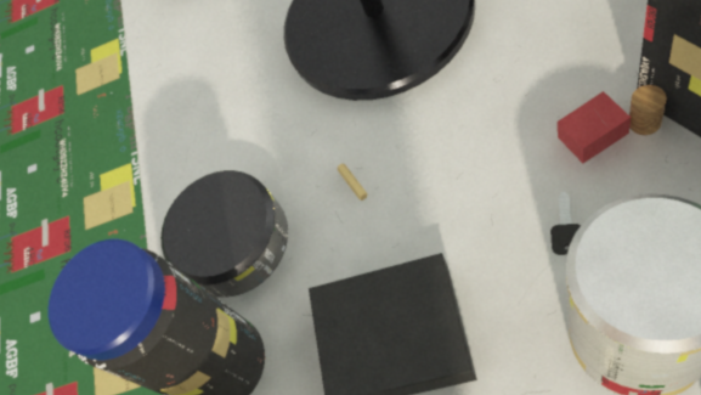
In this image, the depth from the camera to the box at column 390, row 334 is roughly 42.8 centimeters.
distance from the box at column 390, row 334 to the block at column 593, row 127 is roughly 18.0 centimeters
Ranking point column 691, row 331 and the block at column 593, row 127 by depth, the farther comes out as the block at column 593, row 127.
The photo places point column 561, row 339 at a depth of 42.4 centimeters.
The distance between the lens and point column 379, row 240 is 48.4 centimeters.
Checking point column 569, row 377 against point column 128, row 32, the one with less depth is point column 569, row 377.
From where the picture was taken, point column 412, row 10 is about 54.4 centimeters away.
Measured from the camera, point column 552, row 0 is 53.0 centimeters away.
